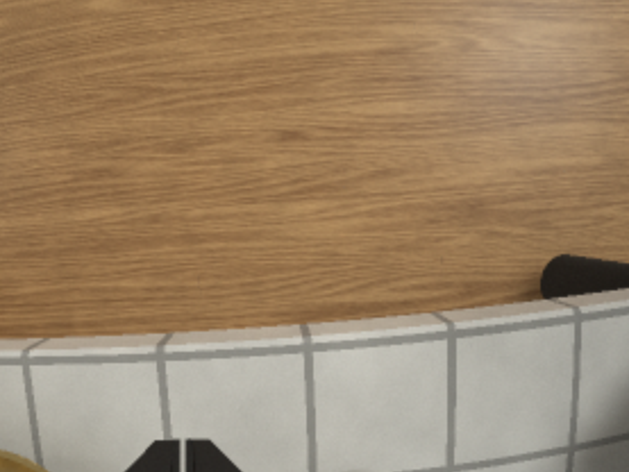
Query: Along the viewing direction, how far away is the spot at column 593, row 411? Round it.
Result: 24 centimetres
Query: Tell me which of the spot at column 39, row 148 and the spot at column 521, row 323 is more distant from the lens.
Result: the spot at column 39, row 148
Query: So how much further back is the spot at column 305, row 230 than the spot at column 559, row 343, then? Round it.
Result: 67 centimetres
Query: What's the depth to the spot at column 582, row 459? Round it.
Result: 24 centimetres
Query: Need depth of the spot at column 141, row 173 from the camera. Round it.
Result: 88 centimetres
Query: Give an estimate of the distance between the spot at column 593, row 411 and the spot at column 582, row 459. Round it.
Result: 2 centimetres
